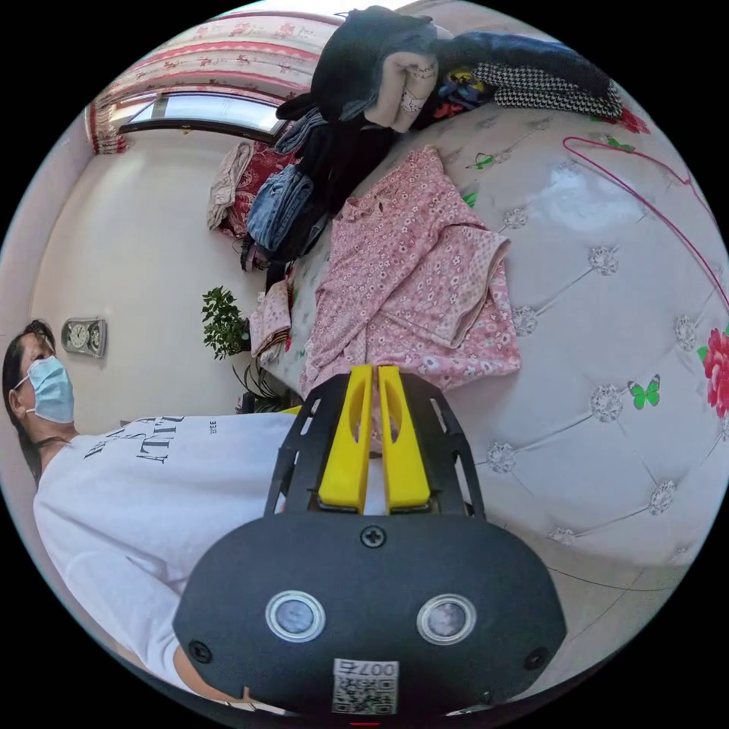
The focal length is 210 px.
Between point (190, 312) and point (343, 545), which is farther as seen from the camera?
point (190, 312)

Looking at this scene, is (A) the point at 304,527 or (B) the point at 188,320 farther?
(B) the point at 188,320

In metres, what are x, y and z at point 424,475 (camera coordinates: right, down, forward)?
(0.019, 0.034, 0.064)

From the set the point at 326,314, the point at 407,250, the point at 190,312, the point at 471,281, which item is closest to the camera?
the point at 471,281

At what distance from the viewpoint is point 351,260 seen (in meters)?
0.443

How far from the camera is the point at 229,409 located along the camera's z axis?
1386 mm

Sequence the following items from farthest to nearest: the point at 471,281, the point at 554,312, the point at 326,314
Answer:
the point at 326,314, the point at 471,281, the point at 554,312

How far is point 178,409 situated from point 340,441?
5.718ft

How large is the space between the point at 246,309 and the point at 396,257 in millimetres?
1418

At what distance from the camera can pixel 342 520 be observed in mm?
48

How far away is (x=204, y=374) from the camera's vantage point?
49.22 inches

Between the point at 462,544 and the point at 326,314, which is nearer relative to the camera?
the point at 462,544

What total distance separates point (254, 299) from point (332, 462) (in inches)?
64.28

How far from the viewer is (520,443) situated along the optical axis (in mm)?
162

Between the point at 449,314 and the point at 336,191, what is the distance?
24.32 inches

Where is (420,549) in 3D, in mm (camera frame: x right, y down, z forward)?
(13, 44, 41)

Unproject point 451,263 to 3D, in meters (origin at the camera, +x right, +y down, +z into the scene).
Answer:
(0.108, -0.138, 0.240)

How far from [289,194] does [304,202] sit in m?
0.059

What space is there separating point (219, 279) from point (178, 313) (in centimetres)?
37.2

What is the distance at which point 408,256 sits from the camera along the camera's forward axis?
29.0 cm

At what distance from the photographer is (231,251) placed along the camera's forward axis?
47.49 inches

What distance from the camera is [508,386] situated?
0.179m

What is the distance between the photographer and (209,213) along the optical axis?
3.088 feet
